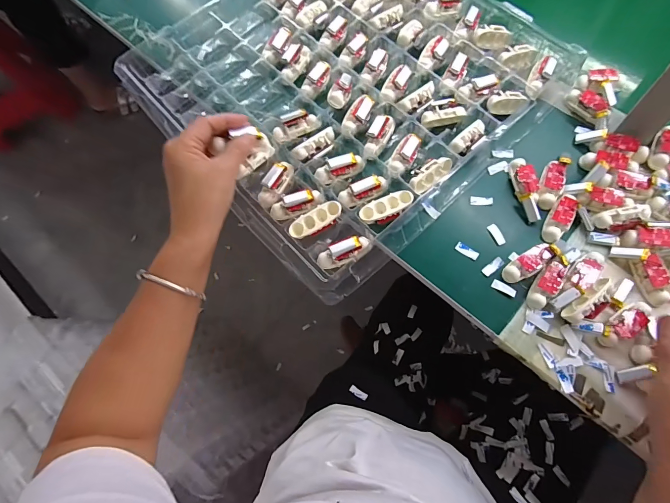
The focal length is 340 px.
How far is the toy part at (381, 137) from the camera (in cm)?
43.9
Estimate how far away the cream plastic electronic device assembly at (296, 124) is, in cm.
44.3
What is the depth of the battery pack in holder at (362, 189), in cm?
41.5
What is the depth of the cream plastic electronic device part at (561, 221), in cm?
40.4
